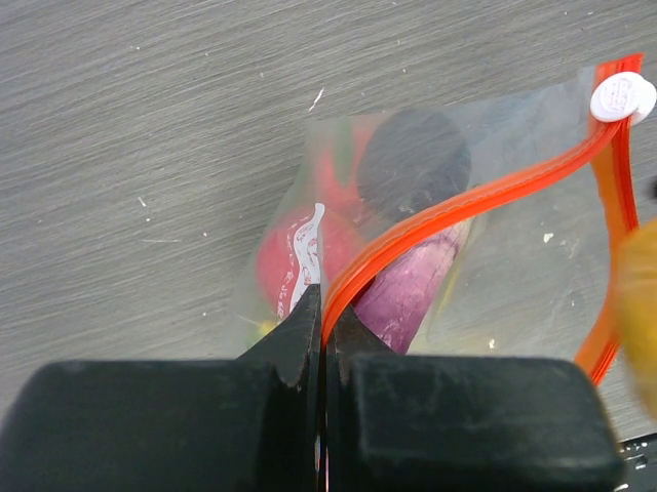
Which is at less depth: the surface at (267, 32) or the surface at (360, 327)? surface at (360, 327)
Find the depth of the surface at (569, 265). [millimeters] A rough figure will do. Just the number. 353
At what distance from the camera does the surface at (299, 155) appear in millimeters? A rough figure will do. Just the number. 364
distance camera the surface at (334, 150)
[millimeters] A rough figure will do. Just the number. 364
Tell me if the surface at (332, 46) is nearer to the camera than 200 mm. Nope.
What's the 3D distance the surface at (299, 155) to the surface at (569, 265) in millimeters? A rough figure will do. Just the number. 260
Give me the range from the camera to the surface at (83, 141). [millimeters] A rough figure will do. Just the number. 373
